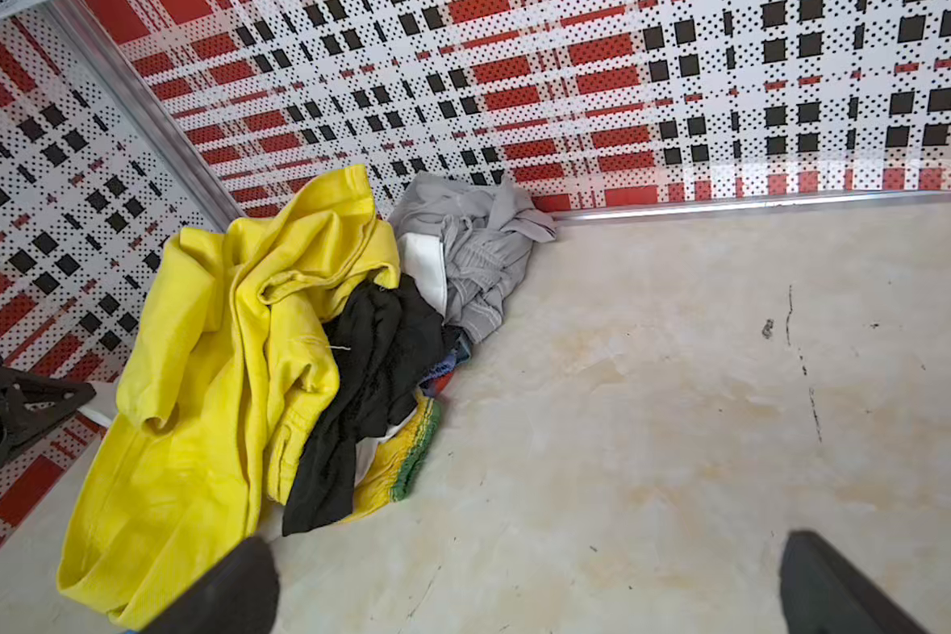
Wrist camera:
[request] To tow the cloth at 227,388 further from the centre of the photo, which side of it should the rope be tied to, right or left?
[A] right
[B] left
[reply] [B]
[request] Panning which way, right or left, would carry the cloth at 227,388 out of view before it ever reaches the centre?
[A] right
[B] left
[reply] [A]
